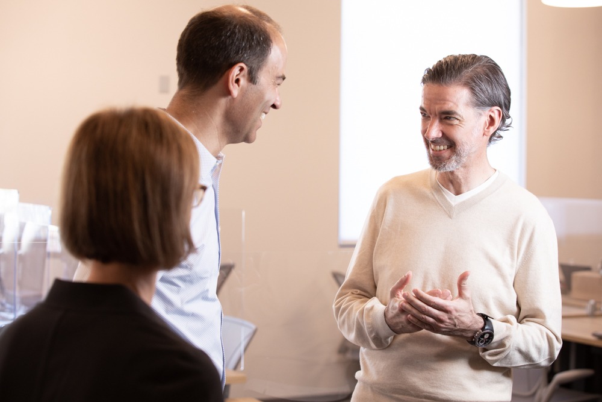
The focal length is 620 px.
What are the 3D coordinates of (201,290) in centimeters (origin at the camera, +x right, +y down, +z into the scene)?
(-20, 18, 125)

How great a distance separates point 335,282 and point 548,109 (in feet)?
10.6

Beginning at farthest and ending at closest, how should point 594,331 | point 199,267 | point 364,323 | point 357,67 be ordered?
point 357,67
point 594,331
point 364,323
point 199,267

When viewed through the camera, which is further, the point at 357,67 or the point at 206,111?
the point at 357,67

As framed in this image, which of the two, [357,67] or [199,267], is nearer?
[199,267]

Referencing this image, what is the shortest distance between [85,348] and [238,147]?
3.93 m

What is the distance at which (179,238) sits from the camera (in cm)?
78

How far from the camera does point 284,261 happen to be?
327 centimetres

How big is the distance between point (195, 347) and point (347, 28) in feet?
14.7

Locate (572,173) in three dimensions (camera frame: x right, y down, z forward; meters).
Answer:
(2.43, -0.24, 5.58)

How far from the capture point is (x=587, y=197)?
555 centimetres

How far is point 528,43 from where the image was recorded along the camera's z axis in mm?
5574

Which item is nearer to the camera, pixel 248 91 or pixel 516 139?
pixel 248 91

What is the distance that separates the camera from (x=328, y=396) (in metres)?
3.36

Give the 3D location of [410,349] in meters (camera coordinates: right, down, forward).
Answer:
(0.30, 0.40, 1.69)

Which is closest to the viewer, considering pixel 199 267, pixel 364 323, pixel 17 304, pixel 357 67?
pixel 199 267

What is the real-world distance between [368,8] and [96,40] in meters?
2.12

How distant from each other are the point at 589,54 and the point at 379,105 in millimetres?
2099

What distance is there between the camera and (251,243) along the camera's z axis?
464 centimetres

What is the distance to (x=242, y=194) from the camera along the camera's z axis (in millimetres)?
4613

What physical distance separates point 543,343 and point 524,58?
448 cm

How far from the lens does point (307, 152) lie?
480 centimetres

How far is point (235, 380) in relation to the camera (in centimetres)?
299
